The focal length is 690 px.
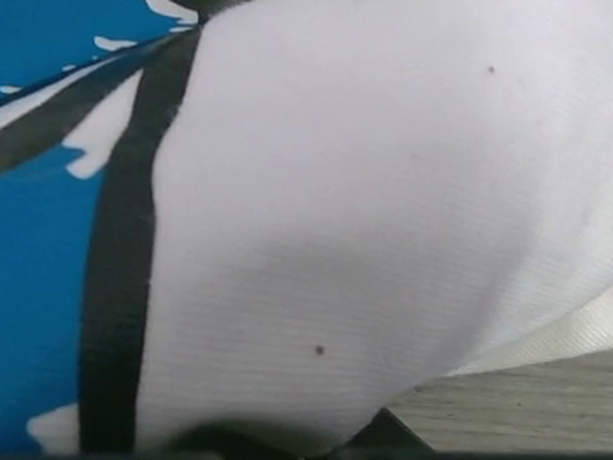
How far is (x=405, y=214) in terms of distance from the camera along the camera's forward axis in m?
0.091

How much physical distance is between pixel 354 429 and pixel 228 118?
0.145 ft

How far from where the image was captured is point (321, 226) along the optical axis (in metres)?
0.087

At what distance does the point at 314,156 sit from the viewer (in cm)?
9.0

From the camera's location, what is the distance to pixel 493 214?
0.309 feet

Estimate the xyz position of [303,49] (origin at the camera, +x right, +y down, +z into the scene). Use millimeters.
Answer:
(0, -25, 98)

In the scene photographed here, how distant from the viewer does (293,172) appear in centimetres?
8.9

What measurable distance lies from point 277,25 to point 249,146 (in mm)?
21

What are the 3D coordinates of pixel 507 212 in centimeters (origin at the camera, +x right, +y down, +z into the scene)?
(2.8, -0.2, 9.5)

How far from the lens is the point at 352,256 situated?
8.8cm

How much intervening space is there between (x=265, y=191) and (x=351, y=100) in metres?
0.018

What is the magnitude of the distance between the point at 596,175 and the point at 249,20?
2.20 inches

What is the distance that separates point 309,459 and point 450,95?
5.2 cm

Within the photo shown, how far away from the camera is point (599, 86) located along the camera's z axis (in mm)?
103

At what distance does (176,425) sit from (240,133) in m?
0.038

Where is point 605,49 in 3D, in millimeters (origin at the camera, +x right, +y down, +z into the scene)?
(46, -27, 105)

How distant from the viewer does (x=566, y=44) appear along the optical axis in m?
0.102

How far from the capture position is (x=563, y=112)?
0.099m
